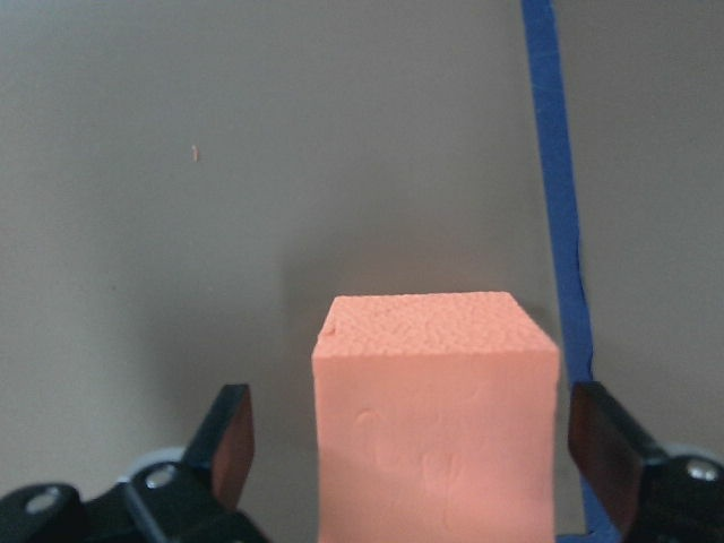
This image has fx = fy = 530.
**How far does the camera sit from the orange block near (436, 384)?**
about 126 mm

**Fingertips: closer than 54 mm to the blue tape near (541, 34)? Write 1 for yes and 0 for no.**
0

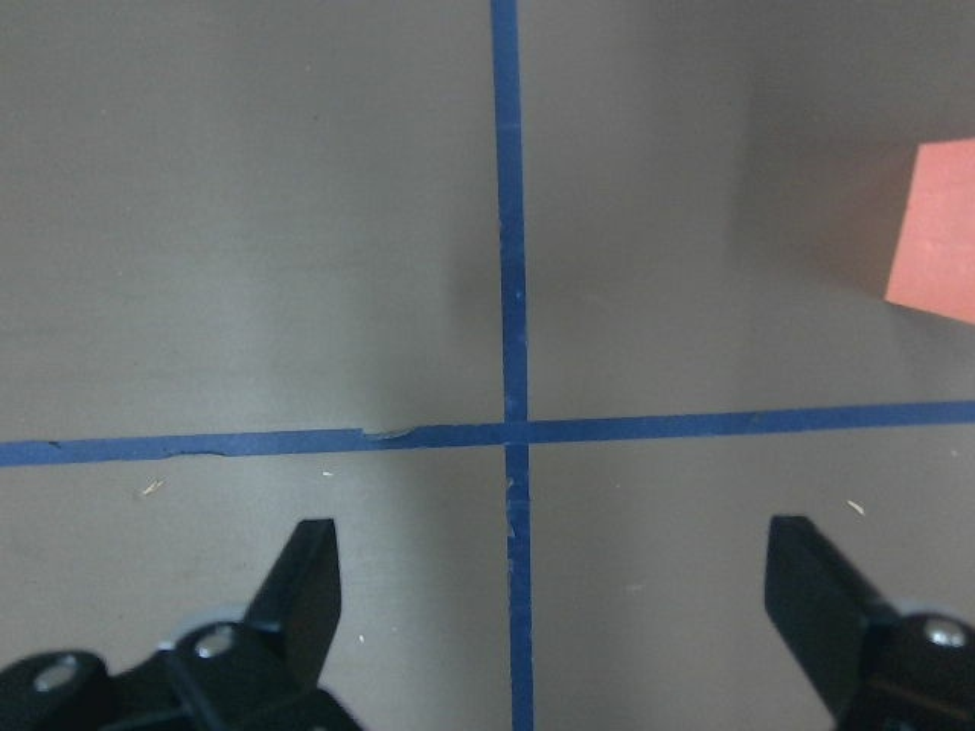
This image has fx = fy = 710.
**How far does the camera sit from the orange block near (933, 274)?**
about 266 mm

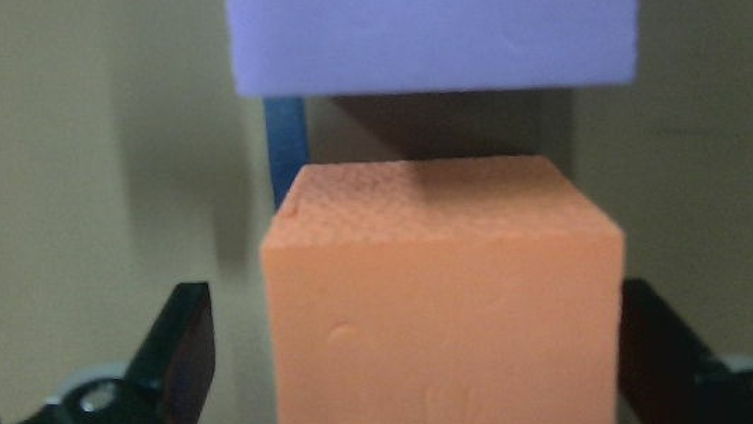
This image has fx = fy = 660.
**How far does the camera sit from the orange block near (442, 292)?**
about 108 mm

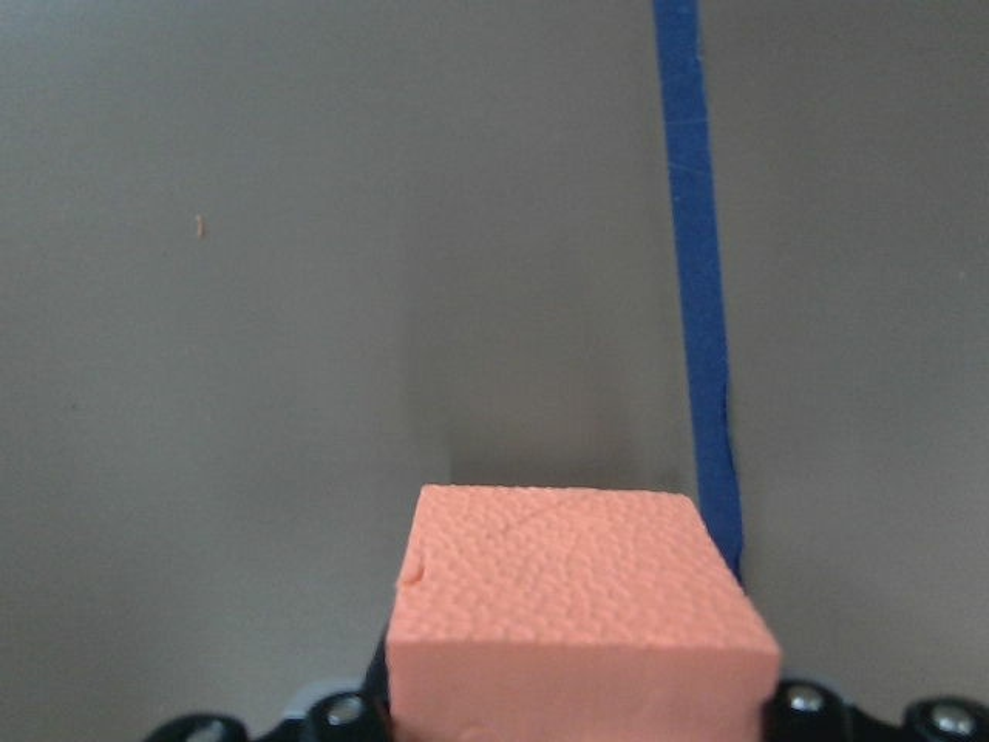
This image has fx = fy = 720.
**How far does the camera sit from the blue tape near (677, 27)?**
about 163 mm

